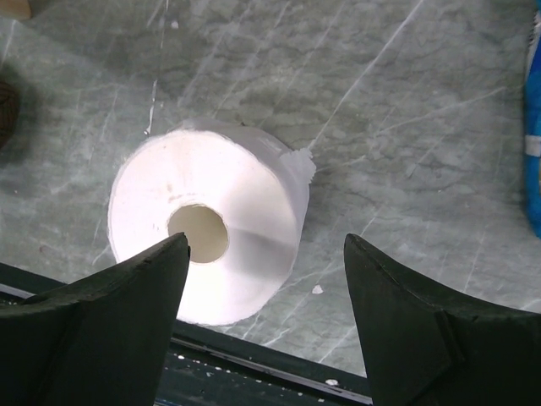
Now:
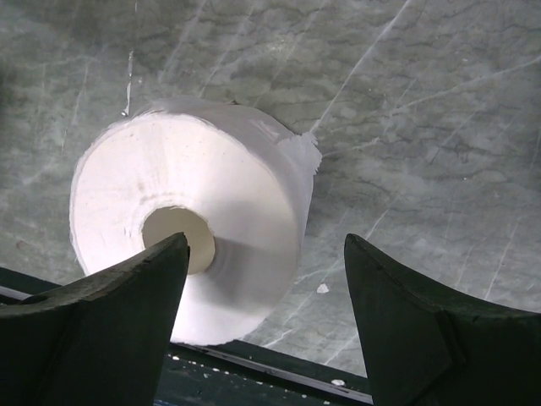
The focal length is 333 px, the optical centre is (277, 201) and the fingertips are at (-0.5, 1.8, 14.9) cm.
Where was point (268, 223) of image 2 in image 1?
[272, 219]
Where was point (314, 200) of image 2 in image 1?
[309, 209]
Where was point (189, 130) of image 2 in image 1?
[211, 143]
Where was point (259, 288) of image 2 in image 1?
[263, 277]
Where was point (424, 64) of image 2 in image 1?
[402, 95]
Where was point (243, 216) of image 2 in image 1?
[252, 213]
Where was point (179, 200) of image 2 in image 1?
[200, 200]
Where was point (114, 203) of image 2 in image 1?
[146, 202]
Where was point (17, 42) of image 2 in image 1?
[57, 71]
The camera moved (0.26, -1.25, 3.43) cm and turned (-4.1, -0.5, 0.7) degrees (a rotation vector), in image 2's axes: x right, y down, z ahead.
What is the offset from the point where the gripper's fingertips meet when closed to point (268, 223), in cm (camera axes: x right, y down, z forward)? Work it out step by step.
Same point in image 1: (272, 219)
Lens distortion: small
Corrected for the turn = (272, 219) rotated by (4.1, 0.5, -0.7) degrees = (275, 195)
Parallax in y = 195 - 223 = -28 px
Pixels from centre = 195 - 201 = -6 px
Depth = (focal length * move down - pixels from centre * move ahead) / parallax = (333 * (-1.25) - (-6) * 3.43) / (-28) = (-416.25 - (-20.58)) / (-28) = -395.67 / (-28) = 14.1 cm
Right of the camera = (x - centre x) * depth / focal length = (268 - 277) * 14.1 / 333 = -0.4 cm
Down from the camera = (y - centre y) * depth / focal length = (223 - 201) * 14.1 / 333 = 0.9 cm
Offset = (right, down, depth) - fingertips = (-0.4, 0.9, 14.1) - (-0.5, 1.8, 14.9) = (0.1, -0.9, -0.8) cm
Between the fingers? maybe
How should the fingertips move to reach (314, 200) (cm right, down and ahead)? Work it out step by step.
Same point in image 1: (309, 209)
Lens distortion: small
Corrected for the turn = (309, 209) rotated by (4.1, 0.5, -0.7) degrees = (312, 185)
Parallax in y = 185 - 200 = -15 px
Pixels from centre = 185 - 201 = -16 px
Depth = (focal length * move down - pixels from centre * move ahead) / parallax = (333 * (-1.25) - (-16) * 3.43) / (-15) = (-416.25 - (-54.88)) / (-15) = -361.37 / (-15) = 24.1 cm
Right of the camera = (x - centre x) * depth / focal length = (314 - 277) * 24.1 / 333 = 2.7 cm
Down from the camera = (y - centre y) * depth / focal length = (200 - 201) * 24.1 / 333 = -0.1 cm
Offset = (right, down, depth) - fingertips = (2.7, -0.1, 24.1) - (-0.5, 1.8, 14.9) = (3.2, -1.9, 9.2) cm
Between the fingers? no
